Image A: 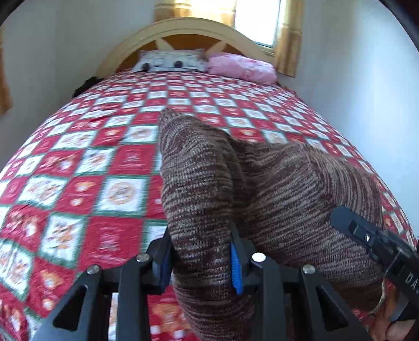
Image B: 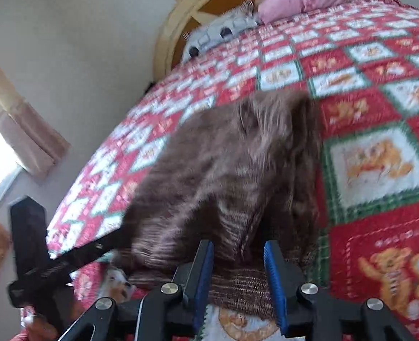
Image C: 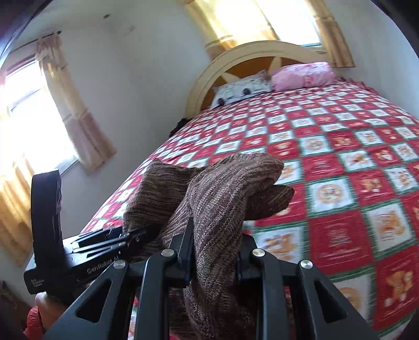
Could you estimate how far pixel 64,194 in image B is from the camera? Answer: 141 centimeters.
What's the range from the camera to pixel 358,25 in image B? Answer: 41 centimeters.
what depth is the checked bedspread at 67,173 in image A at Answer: 28 centimeters.
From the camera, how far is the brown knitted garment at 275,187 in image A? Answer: 15 centimeters.
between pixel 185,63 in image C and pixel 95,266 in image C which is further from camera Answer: Pixel 185,63 in image C.
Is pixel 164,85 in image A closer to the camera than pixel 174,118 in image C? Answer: Yes.
